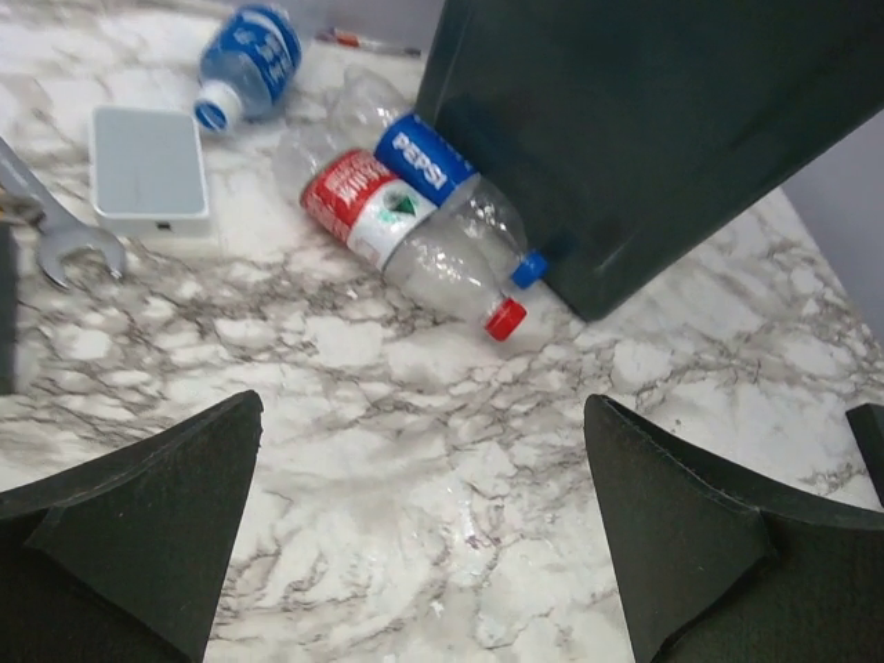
Q: State the position of the red label relative to the fingertips of the gripper as x, y, z values in cm, with the camera axes being x right, y down, z forward.
A: (-7.1, -12.5, 24.3)
Q: x, y, z in cm of the bottle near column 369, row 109 relative to the camera (x right, y down, z forward)?
A: (-6.4, -19.0, 44.9)
